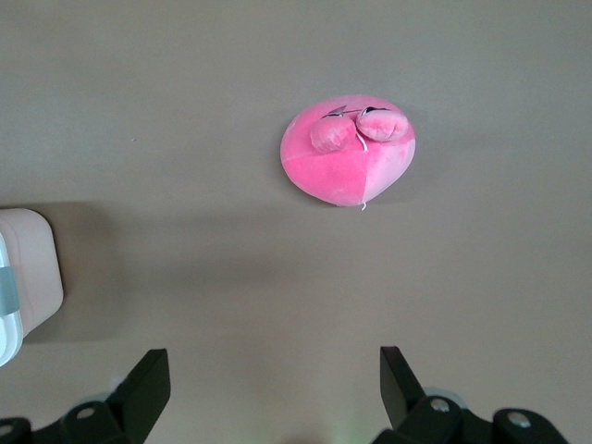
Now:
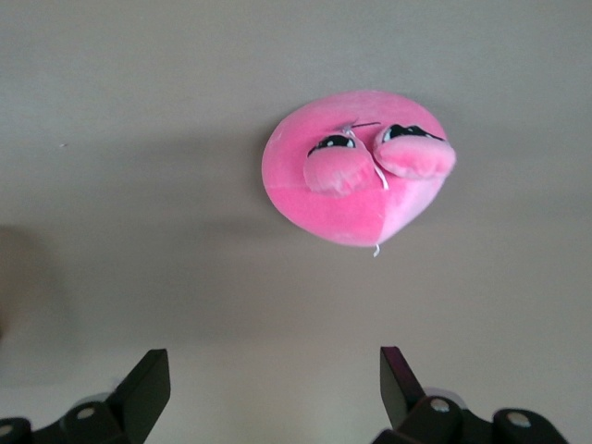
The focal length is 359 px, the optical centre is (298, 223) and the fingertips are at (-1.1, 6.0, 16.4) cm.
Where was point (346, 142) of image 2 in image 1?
[337, 115]
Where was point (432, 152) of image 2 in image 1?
[391, 117]
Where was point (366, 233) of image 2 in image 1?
[355, 187]
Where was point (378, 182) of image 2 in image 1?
[360, 145]
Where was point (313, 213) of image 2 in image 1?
[317, 172]
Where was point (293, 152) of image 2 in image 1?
[304, 130]
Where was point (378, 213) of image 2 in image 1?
[362, 168]
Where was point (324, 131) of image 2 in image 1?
[324, 114]
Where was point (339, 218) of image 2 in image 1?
[335, 175]
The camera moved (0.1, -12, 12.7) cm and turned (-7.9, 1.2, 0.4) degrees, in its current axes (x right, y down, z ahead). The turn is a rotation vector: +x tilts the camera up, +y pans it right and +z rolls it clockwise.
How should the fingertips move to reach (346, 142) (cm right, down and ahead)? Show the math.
In image 1: (337, 115)
Lens distortion: small
With the camera's turn undone = (337, 115) rotated by (7.9, -1.2, -0.4) degrees = (330, 58)
Disparity in y = 58 - 142 = -84 px
Pixels from centre = 58 - 223 = -165 px
Depth = (focal length * move down - pixels from centre * move ahead) / disparity = (359 * (-12) - (-165) * 12.7) / (-84) = (-4308 - (-2095.5)) / (-84) = -2212.5 / (-84) = 26.3 cm
Right of the camera = (x - centre x) * depth / focal length = (346 - 298) * 26.3 / 359 = 3.5 cm
Down from the camera = (y - centre y) * depth / focal length = (142 - 223) * 26.3 / 359 = -5.9 cm
Offset = (right, down, depth) - fingertips = (3.5, -5.9, 26.3) - (-1.1, 6.0, 16.4) = (4.6, -11.9, 9.9) cm
Between the fingers? no
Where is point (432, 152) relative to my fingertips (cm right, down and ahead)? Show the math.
In image 1: (391, 117)
Lens distortion: small
With the camera's turn undone = (391, 117) rotated by (7.9, -1.2, -0.4) degrees = (387, 61)
Disparity in y = 61 - 152 = -91 px
Pixels from centre = 61 - 223 = -162 px
Depth = (focal length * move down - pixels from centre * move ahead) / disparity = (359 * (-12) - (-162) * 12.7) / (-91) = (-4308 - (-2057.4)) / (-91) = -2250.6 / (-91) = 24.7 cm
Right of the camera = (x - centre x) * depth / focal length = (432 - 298) * 24.7 / 359 = 9.2 cm
Down from the camera = (y - centre y) * depth / focal length = (152 - 223) * 24.7 / 359 = -4.9 cm
Offset = (right, down, depth) - fingertips = (9.2, -4.9, 24.7) - (-1.1, 6.0, 16.4) = (10.3, -10.9, 8.3) cm
Between the fingers? no
